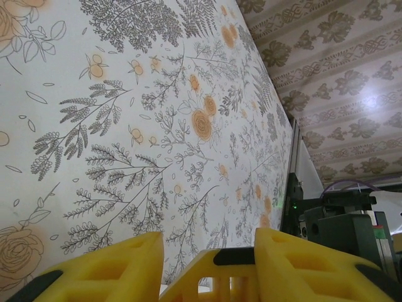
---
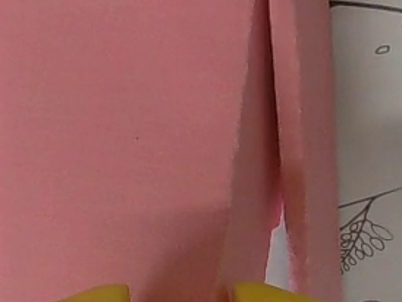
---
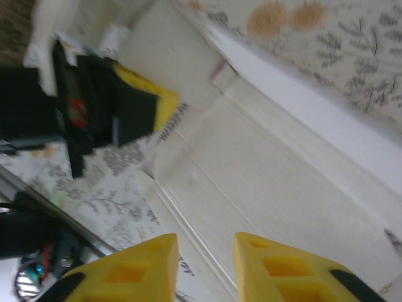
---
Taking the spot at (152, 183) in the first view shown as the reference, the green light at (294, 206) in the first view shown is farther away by 0.255 m.
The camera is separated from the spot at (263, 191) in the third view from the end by 0.417 m.
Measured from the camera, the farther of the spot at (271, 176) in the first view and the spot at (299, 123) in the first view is the spot at (299, 123) in the first view.
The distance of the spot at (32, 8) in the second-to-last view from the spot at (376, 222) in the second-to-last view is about 0.090 m.
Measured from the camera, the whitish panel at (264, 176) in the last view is 0.236 m away.
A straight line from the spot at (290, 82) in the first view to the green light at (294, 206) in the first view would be 0.334 m long.
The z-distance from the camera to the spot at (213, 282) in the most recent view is 0.245 m.
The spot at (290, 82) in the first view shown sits 0.639 m from the camera.
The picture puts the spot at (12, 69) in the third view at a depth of 0.161 m.
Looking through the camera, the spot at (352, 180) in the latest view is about 0.201 m away.
